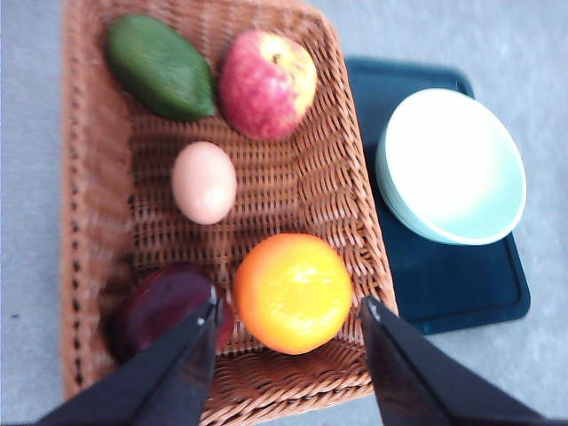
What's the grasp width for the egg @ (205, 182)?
About 4.4 centimetres, judging by the image.

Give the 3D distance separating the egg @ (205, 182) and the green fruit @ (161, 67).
It comes to 8.2 centimetres.

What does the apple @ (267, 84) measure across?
Probably around 6.9 centimetres.

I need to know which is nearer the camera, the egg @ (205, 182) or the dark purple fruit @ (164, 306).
The dark purple fruit, it seems.

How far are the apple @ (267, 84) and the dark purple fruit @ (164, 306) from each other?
About 15.6 centimetres, straight-line.

